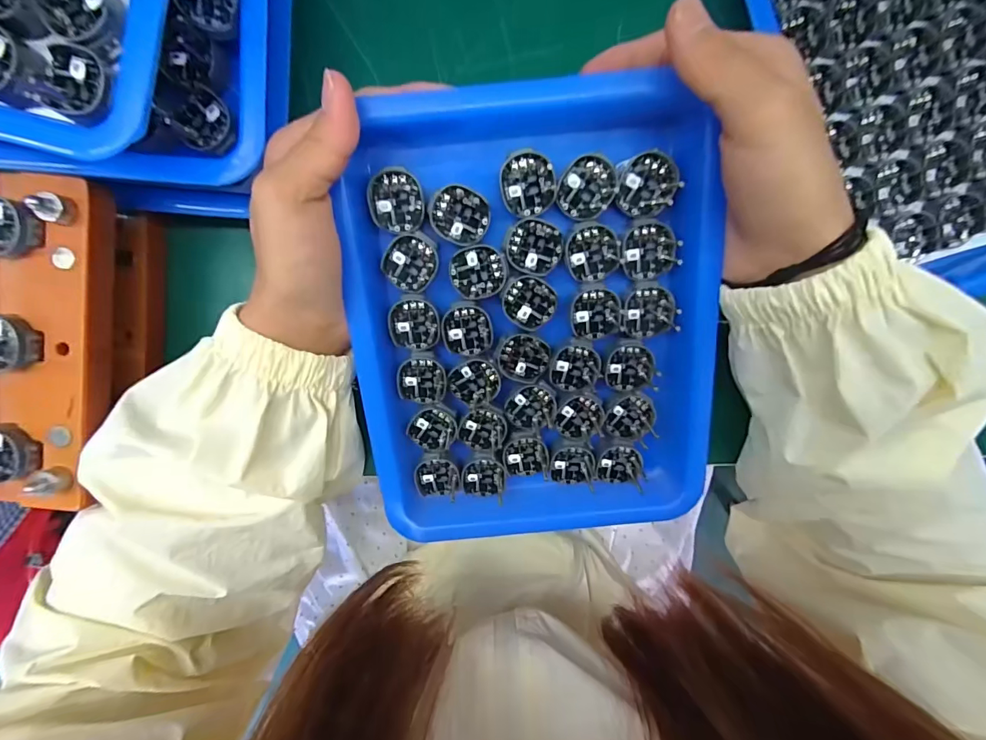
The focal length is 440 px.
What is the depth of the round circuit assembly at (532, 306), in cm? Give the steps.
Opposite edges: (529, 275), (529, 331)
Physical span ≈ 2.8 cm
Apparent span = 331 − 275 = 56 px
Depth = focal length × physical span ÷ apparent span = 440 × 2.8 ÷ 56 = 22.0 cm
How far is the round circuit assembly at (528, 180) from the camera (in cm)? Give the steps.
Opposite edges: (528, 151), (528, 217)
Physical span ≈ 3.1 cm
Apparent span = 217 − 151 = 66 px
Depth = focal length × physical span ÷ apparent span = 440 × 3.1 ÷ 66 = 20.7 cm
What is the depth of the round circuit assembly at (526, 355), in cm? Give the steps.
Opposite edges: (496, 358), (550, 358)
Physical span ≈ 2.8 cm
Apparent span = 550 − 496 = 54 px
Depth = focal length × physical span ÷ apparent span = 440 × 2.8 ÷ 54 = 22.8 cm
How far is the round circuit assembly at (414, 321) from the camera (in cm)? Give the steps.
Opposite edges: (414, 298), (414, 350)
Physical span ≈ 2.6 cm
Apparent span = 350 − 298 = 52 px
Depth = focal length × physical span ÷ apparent span = 440 × 2.6 ÷ 52 = 22.0 cm
